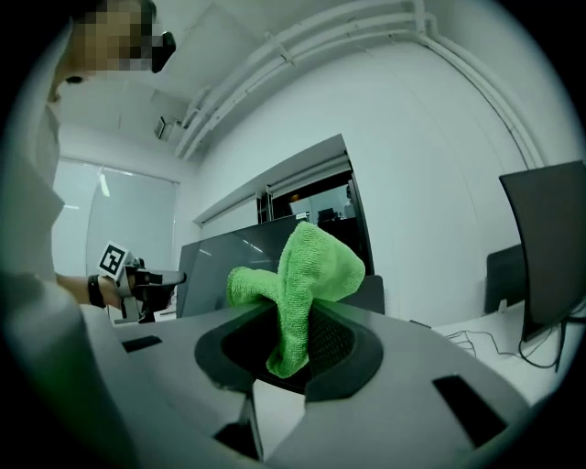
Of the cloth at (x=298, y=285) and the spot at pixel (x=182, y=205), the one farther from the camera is the spot at pixel (x=182, y=205).
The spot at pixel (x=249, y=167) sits 111 cm from the camera.
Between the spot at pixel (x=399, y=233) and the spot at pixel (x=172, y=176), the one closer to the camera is the spot at pixel (x=399, y=233).
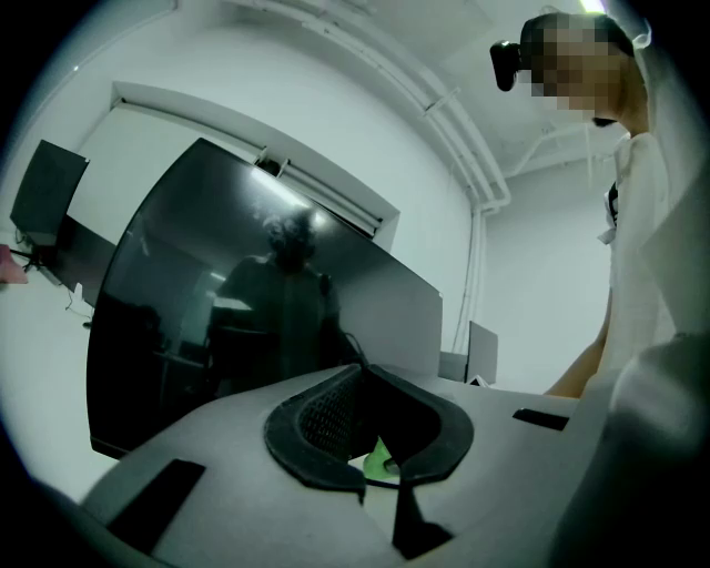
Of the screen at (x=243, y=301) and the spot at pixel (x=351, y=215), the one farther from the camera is the spot at pixel (x=351, y=215).
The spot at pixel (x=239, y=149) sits 63 cm from the camera.
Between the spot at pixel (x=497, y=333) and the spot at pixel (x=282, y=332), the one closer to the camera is the spot at pixel (x=282, y=332).
